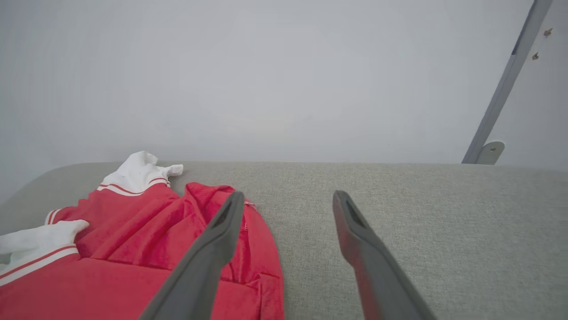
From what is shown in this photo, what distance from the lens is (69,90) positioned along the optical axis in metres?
0.508

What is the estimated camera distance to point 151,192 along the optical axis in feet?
1.038

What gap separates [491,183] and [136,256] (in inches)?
17.22

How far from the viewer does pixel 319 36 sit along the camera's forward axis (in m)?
0.357

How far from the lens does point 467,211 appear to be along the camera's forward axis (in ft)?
0.815

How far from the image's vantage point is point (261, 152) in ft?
1.786

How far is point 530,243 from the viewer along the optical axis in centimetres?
21.1

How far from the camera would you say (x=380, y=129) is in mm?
452

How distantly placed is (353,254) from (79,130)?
0.793m

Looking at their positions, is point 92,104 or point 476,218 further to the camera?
point 92,104

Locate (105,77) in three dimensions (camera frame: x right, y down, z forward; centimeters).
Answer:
(-38.9, -18.2, 46.9)

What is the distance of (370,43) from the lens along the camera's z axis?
353mm

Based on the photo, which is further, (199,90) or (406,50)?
(199,90)

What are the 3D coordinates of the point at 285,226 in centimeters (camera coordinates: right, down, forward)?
(0.2, 7.9, 26.3)

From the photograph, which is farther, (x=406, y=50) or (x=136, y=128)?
(x=136, y=128)

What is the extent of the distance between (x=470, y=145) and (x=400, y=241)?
366 mm

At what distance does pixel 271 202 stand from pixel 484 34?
1.324 feet
